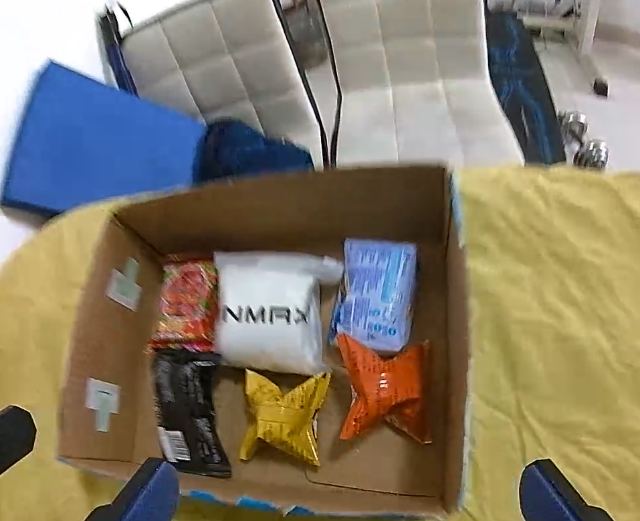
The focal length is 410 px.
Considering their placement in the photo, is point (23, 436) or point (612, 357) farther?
point (612, 357)

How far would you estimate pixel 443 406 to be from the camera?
1.039 feet

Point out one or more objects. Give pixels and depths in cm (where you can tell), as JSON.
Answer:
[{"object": "box", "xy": [455, 319]}, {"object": "yellow cloth", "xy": [618, 359], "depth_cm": 30.2}]

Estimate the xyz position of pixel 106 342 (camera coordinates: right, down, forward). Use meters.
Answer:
(-0.218, 0.073, 0.372)

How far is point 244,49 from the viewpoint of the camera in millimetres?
825

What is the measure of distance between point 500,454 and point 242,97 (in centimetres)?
90.6

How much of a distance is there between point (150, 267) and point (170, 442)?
0.199m

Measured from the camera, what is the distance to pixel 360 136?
0.947m

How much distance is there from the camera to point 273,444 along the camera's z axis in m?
0.308

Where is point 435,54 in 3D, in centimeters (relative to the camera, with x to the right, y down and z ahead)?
(27.8, -54.5, 94.2)

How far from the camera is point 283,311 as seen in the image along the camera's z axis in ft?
1.126

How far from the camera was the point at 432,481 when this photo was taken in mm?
291

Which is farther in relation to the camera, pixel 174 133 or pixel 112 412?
pixel 174 133

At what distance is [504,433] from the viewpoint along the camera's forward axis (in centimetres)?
30.0

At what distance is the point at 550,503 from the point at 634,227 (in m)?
0.416

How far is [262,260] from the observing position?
15.13 inches

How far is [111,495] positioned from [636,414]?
53.9cm
